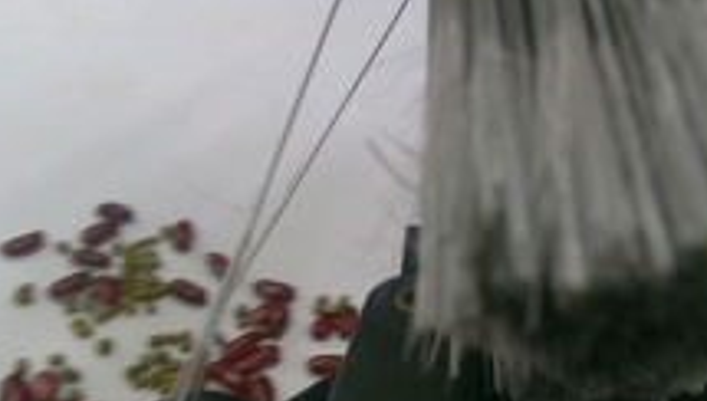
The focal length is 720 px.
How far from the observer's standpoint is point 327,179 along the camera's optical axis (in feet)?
1.143

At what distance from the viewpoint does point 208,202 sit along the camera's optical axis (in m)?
0.328

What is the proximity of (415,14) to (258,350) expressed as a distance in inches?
12.13

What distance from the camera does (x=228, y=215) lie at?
0.322 metres

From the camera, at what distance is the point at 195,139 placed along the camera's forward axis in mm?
363

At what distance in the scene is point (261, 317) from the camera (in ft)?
0.910

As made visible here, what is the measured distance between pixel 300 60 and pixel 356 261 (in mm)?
169

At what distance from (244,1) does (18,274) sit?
0.258m

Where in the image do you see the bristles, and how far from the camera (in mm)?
[629, 162], 50 mm

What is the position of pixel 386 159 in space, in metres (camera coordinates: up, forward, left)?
(0.021, 0.365, -0.018)

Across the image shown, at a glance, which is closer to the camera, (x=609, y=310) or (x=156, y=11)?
(x=609, y=310)

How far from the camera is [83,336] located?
10.50 inches

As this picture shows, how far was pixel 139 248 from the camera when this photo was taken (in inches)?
11.86

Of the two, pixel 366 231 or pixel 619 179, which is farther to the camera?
pixel 366 231

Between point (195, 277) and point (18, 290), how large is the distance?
2.40 inches

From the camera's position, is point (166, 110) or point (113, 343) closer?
point (113, 343)

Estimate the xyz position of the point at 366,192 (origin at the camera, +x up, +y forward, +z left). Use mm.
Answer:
(4, 344, -8)

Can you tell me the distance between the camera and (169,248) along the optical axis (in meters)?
0.304
